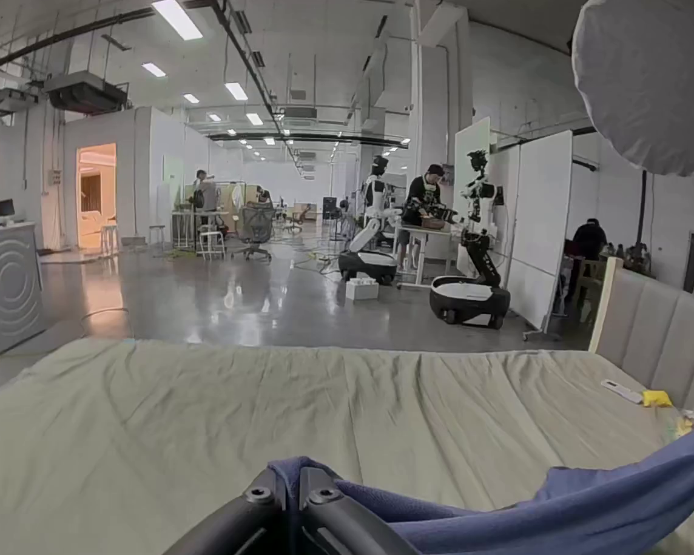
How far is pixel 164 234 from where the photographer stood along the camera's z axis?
251.71 inches

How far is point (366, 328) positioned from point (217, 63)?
261.57 inches

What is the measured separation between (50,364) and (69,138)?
7.646 m

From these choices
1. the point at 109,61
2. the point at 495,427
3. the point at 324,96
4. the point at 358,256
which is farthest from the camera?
the point at 324,96

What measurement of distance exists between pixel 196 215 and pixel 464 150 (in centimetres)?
435.1

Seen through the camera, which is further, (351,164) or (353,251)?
(351,164)

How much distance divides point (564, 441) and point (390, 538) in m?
0.810

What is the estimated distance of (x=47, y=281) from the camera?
11.600 feet

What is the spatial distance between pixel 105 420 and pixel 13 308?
6.536 ft

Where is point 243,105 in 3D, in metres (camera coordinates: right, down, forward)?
(-2.229, -4.045, 7.198)

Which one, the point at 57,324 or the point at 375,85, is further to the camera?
the point at 375,85

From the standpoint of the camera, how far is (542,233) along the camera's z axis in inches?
114.58

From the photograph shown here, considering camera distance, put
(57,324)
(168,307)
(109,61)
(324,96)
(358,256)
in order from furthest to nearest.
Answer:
(324,96) → (109,61) → (358,256) → (168,307) → (57,324)

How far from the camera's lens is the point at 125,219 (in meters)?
6.055

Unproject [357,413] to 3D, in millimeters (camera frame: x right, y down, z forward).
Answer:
(29, 293, 710)

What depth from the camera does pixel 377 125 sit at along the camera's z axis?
7249mm

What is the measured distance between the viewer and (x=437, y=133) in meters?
5.859

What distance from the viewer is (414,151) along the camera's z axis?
20.149ft

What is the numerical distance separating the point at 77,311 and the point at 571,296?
5.781 m

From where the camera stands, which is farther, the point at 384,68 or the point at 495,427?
the point at 384,68

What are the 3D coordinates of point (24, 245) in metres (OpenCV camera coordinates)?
(-2.170, -0.304, 1.660)

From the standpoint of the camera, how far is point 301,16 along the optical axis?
5569 mm

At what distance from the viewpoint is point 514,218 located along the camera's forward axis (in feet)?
11.458
